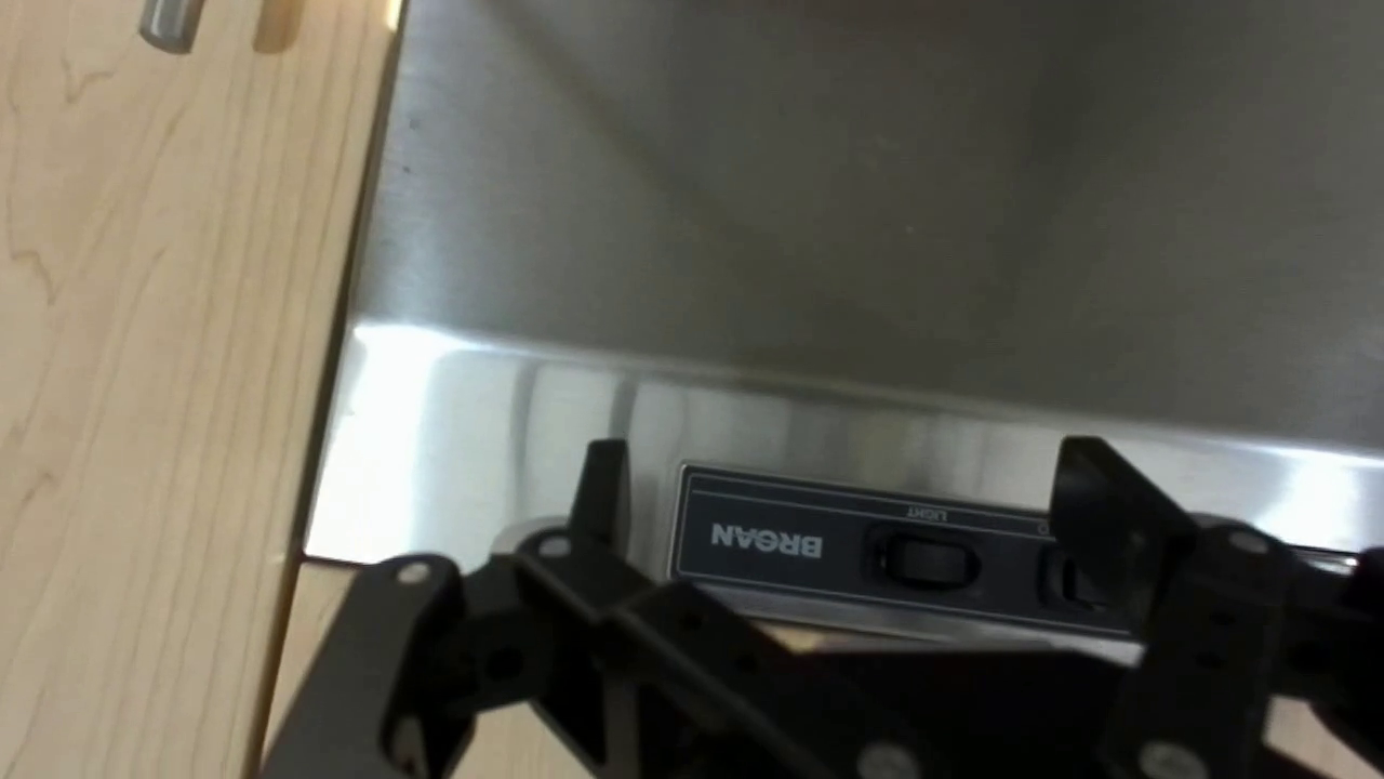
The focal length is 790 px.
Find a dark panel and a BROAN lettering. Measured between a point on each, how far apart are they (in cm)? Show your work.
Dark panel: pixel (844, 557), depth ≈ 20.8 cm
BROAN lettering: pixel (766, 541), depth ≈ 20.9 cm
Gap in the image plane ≈ 2.1 cm
Depth gap = 20.9 - 20.8 = 0.1 cm
Straight-line distance = √(gap in the image plane² + depth gap²) = √(2.1² + 0.1²) = 2.1 cm
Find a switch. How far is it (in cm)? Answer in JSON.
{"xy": [927, 560], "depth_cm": 20.5}
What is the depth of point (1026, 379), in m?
0.20
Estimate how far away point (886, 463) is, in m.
0.21
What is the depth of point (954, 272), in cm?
17.0
